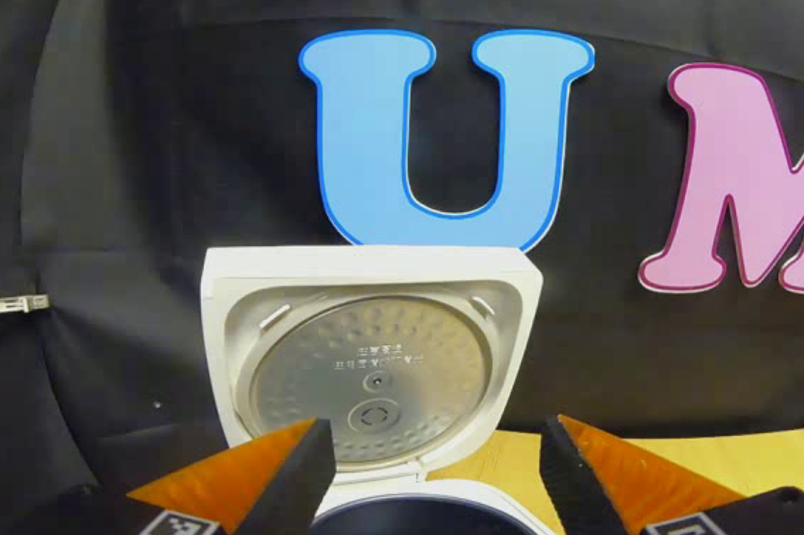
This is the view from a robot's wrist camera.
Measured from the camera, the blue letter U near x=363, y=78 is 49.4 centimeters away.
